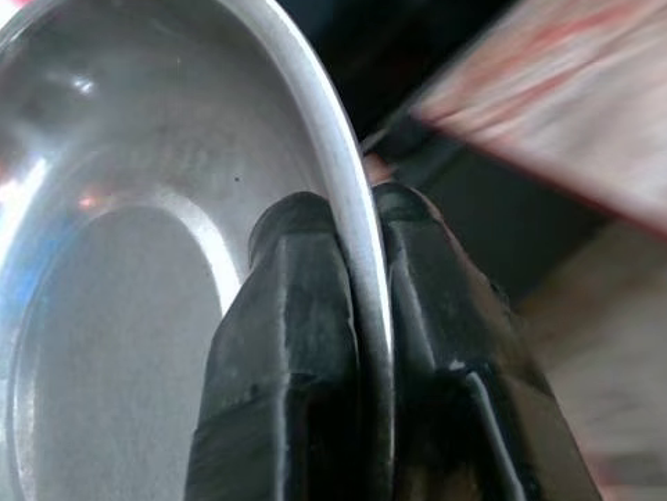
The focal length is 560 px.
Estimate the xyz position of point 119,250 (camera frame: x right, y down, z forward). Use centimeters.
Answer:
(-5.6, 0.0, 14.5)

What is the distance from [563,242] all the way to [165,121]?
32.21 inches

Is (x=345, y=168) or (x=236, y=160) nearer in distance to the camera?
(x=345, y=168)

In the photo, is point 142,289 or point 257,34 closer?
point 257,34

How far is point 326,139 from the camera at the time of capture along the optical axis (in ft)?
0.248

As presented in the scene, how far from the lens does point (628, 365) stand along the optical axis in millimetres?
854

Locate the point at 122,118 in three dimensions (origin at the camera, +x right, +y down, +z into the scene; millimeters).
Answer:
(-58, -36, 150)

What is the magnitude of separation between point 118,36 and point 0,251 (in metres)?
0.088

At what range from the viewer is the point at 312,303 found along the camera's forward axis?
2.44 inches

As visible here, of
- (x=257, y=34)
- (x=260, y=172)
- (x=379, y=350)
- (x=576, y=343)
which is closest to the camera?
(x=379, y=350)

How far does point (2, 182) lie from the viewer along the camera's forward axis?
0.571 ft

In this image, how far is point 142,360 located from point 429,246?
8.7cm

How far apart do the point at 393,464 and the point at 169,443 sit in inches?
2.78

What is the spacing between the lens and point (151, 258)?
136 mm

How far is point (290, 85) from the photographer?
8.3 centimetres

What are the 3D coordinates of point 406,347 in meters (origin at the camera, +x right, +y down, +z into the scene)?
(0.008, 0.011, 0.062)

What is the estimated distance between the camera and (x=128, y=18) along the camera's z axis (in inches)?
5.03

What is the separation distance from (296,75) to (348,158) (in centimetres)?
1.8

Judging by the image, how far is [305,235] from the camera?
0.230 feet

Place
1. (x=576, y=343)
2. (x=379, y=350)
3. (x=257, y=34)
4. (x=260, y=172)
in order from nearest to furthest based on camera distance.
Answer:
(x=379, y=350), (x=257, y=34), (x=260, y=172), (x=576, y=343)

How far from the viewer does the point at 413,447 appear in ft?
0.211

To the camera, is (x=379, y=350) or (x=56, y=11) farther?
(x=56, y=11)

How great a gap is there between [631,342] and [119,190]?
883 millimetres
